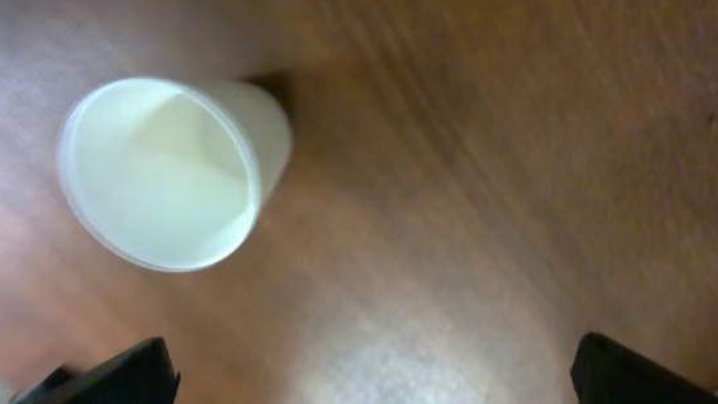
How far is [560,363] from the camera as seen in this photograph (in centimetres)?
26.6

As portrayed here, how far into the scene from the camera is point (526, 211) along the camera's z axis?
23.2 centimetres

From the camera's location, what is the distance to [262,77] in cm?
22.6

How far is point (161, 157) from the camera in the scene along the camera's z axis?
20.6 centimetres

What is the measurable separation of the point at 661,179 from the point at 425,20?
5.90 inches

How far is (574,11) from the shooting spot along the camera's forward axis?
193 millimetres

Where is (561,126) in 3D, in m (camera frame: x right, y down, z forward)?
(0.105, -0.039, 0.212)

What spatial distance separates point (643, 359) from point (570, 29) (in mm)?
171

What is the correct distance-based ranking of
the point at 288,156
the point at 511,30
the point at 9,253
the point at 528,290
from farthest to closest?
the point at 9,253, the point at 528,290, the point at 288,156, the point at 511,30

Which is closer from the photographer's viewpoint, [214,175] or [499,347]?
[214,175]

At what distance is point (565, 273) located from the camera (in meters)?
0.242

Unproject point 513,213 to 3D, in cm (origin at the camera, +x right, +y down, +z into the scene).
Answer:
(8.7, 0.6, 23.3)

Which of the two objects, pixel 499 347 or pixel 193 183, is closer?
pixel 193 183

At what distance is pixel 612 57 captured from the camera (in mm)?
197

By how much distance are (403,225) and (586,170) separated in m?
0.104

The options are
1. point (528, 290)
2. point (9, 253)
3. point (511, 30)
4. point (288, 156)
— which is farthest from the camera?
point (9, 253)

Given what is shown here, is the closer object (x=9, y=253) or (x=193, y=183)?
(x=193, y=183)

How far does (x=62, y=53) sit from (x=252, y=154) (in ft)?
0.528

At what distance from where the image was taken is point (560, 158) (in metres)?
0.218

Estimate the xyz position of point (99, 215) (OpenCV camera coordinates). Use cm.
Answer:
(-10.4, 0.6, 17.2)

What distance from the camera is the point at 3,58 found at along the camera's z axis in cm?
24.3

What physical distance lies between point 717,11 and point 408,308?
220 millimetres

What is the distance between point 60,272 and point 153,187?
16.1 centimetres
